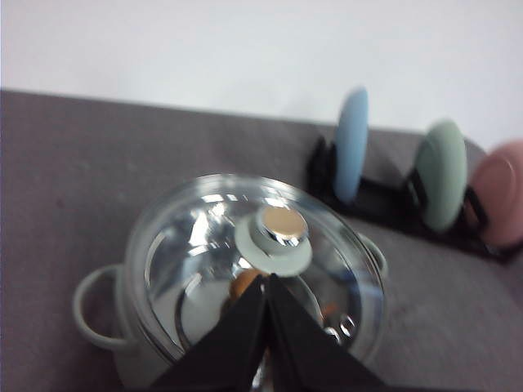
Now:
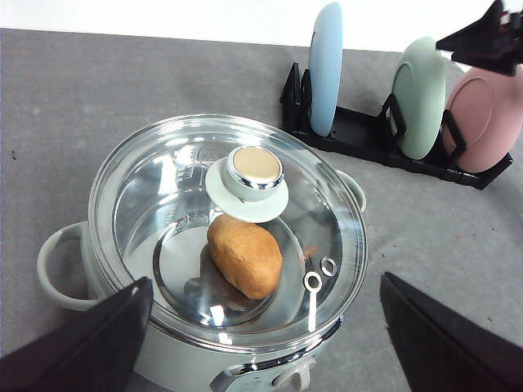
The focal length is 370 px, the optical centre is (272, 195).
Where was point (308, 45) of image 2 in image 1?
[335, 122]
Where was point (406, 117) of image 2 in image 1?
[428, 191]
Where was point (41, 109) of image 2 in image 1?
[88, 165]
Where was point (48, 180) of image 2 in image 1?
[88, 228]
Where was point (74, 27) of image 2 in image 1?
[127, 96]
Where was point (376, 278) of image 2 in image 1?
[395, 346]
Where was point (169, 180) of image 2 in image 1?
[199, 234]
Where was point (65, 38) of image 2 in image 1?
[118, 105]
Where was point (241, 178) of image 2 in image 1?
[268, 233]
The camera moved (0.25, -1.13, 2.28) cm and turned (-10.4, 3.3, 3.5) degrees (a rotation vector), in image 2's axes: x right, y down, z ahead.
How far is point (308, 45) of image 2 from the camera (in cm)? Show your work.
Same point in image 1: (335, 122)
Lens distortion: small
Without the rotation = (335, 122) rotated by (10.4, -3.3, -3.5) degrees = (309, 46)
Parallax in x = 309 - 308 = 1 px, too small to triangulate
Depth by eye ≈ 88.2 cm
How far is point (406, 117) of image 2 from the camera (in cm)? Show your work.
Same point in image 1: (428, 191)
Lens distortion: small
Without the rotation = (428, 191) rotated by (10.4, -3.3, -3.5) degrees = (404, 115)
Parallax in x = 404 - 406 = -2 px, too small to triangulate
Depth by eye ≈ 63.2 cm
